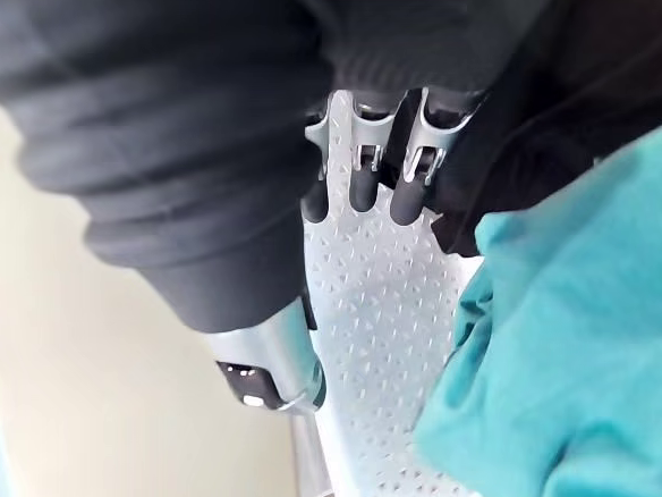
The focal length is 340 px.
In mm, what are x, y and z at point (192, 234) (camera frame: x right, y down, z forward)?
(-23, -2, 56)

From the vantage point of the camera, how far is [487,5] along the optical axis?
0.204ft

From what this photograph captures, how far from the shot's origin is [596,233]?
7.9cm

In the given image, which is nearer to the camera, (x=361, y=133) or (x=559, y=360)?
(x=559, y=360)

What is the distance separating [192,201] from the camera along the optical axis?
0.052 meters

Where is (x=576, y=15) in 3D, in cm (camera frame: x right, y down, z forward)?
(6.4, -6.1, 9.5)

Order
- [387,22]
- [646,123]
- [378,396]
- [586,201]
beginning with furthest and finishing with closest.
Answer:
[378,396]
[646,123]
[586,201]
[387,22]

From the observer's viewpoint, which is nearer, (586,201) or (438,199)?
(586,201)

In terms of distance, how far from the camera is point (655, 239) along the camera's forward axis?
7.3cm

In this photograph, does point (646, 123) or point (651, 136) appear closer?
point (651, 136)

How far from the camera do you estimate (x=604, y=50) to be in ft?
0.326

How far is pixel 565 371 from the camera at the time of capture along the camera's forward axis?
82 mm

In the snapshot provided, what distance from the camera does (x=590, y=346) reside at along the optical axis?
79 millimetres

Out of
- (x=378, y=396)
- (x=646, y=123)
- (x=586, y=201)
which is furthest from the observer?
(x=378, y=396)

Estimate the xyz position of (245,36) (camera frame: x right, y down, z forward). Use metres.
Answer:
(-0.011, -0.028, 0.046)

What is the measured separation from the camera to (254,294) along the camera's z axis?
6.8 cm

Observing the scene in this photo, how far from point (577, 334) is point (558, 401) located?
1.7 centimetres

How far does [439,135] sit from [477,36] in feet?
0.134

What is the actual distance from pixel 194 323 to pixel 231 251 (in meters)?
0.022

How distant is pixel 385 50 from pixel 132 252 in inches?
2.28

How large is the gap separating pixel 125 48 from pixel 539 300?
95 millimetres

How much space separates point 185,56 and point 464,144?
10.4 cm

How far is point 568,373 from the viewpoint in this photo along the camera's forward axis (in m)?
0.081
